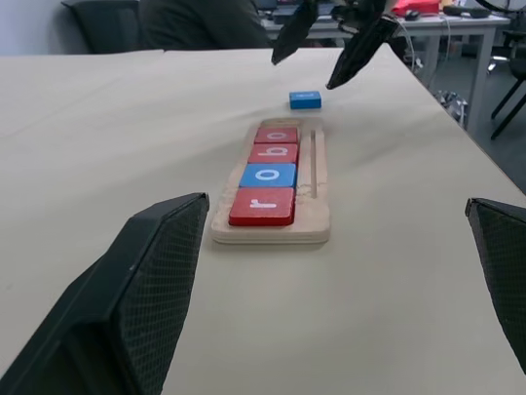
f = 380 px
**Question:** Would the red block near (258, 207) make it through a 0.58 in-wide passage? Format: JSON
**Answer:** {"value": false}

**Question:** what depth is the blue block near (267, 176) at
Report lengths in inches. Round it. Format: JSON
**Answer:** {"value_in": 9}

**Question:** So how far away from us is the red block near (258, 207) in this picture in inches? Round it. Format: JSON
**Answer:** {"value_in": 8}

